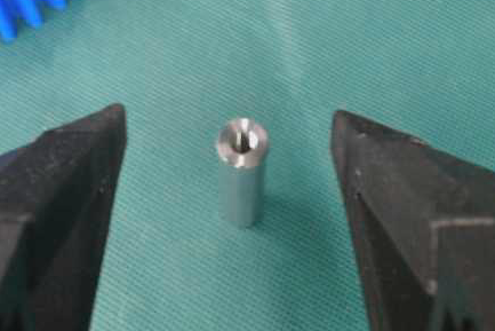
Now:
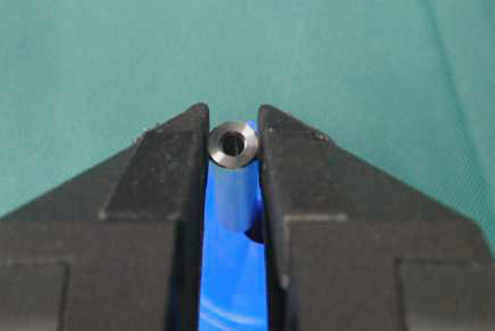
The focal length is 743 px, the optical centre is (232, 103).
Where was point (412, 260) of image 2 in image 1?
on the gripper
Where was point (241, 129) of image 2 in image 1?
moved
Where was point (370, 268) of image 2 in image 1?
on the gripper
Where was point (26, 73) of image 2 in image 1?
out of view
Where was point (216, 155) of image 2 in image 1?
moved
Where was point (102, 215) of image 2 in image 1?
on the gripper
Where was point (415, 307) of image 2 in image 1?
on the gripper
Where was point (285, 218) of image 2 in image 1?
on the gripper
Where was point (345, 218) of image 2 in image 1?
on the gripper
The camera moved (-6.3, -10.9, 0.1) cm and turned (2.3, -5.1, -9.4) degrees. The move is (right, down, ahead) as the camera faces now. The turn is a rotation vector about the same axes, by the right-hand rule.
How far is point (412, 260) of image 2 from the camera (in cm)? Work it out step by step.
In image 1: it moves with the camera, so can't triangulate
Depth ≈ 8.6 cm
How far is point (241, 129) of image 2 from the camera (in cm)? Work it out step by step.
In image 1: it moved, so can't triangulate
Depth ≈ 14.8 cm
